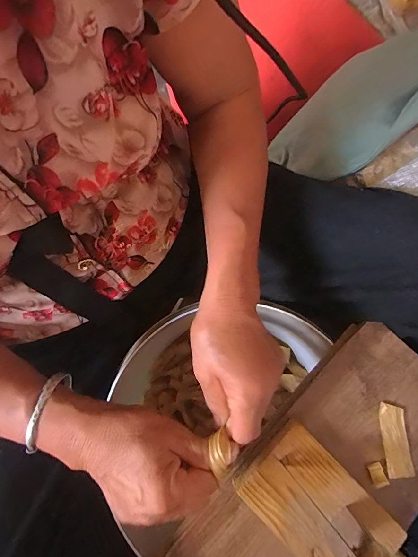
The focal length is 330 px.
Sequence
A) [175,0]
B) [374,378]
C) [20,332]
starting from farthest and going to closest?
[374,378]
[20,332]
[175,0]

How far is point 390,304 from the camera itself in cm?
31.1

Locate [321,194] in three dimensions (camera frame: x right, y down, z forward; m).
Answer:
(0.120, -0.089, 0.351)

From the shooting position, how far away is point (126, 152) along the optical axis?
237 mm

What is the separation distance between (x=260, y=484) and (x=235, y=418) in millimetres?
113

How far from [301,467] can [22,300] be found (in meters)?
0.304

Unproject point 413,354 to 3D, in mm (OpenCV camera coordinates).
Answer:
(225, 84, 365)

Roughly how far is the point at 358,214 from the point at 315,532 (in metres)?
0.308

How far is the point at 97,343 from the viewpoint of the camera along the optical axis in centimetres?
41.3

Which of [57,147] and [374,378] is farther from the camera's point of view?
[374,378]

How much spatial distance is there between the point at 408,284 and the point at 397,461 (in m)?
0.191

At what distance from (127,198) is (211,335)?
0.137 meters

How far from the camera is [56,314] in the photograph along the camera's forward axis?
1.013ft

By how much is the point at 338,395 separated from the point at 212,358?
0.594ft

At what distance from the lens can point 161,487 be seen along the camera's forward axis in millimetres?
238

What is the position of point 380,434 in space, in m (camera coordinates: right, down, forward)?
(0.180, 0.164, 0.348)

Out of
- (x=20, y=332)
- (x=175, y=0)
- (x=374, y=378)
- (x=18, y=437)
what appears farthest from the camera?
(x=374, y=378)

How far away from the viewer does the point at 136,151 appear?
0.789ft

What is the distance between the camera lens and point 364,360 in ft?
1.193

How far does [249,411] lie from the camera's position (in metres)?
0.254

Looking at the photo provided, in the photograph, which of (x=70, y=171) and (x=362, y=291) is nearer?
(x=70, y=171)

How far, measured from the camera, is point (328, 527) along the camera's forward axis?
0.314m

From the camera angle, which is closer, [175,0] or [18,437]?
[175,0]
